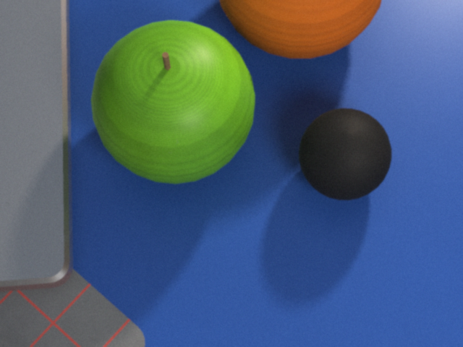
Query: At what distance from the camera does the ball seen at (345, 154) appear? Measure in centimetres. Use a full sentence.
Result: From the look of it, the ball seen at (345, 154) is 37.8 centimetres from the camera.
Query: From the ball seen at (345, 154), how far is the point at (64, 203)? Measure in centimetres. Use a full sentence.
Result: The point at (64, 203) lies at a distance from the ball seen at (345, 154) of about 12.3 centimetres.
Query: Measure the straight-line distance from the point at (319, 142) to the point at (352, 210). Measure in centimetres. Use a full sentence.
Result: The distance of the point at (319, 142) from the point at (352, 210) is about 4.3 centimetres.
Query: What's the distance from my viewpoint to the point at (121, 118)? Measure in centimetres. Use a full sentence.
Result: The point at (121, 118) is at a depth of 36.7 centimetres.
